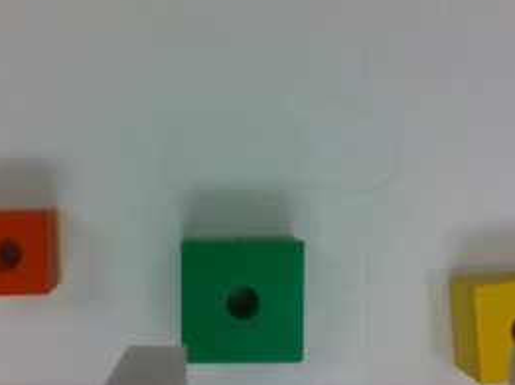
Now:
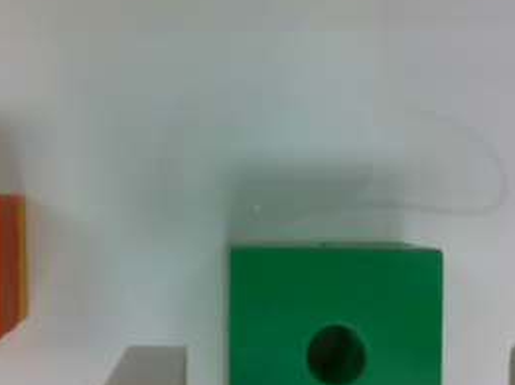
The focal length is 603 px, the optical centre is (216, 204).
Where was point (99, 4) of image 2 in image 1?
[103, 89]
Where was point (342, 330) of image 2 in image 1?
[249, 287]
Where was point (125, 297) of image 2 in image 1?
[121, 270]
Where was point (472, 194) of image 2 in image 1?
[336, 206]
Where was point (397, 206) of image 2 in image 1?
[290, 213]
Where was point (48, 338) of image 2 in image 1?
[73, 295]
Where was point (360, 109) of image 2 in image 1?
[266, 153]
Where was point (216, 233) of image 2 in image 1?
[177, 231]
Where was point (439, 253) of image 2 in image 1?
[302, 243]
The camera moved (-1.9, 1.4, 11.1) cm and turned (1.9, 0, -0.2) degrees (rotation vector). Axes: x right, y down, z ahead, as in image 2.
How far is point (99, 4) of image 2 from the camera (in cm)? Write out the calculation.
Match in image 1: (103, 89)
Lens distortion: small
With the camera's turn undone = (103, 89) rotated by (-1.9, 0, 0.2) degrees = (104, 109)
Disparity in y = 109 - 4 = 105 px
Pixels from centre = 109 - 204 = -95 px
Depth = (focal length * move down - pixels from centre * move ahead) / disparity = (603 * 1.4 - (-95) * 11.1) / 105 = (844.2 - (-1054.5)) / 105 = 1898.7 / 105 = 18.1 cm
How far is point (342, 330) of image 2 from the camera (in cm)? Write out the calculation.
Match in image 1: (249, 287)
Lens distortion: small
With the camera's turn undone = (249, 287) rotated by (-1.9, 0, 0.2) degrees = (249, 308)
Disparity in x = 249 - 342 = -93 px
Pixels from centre = 249 - 216 = 33 px
Depth = (focal length * move right - pixels from centre * move ahead) / disparity = (603 * (-1.9) - 33 * 11.1) / (-93) = (-1145.7 - 366.3) / (-93) = -1512 / (-93) = 16.3 cm
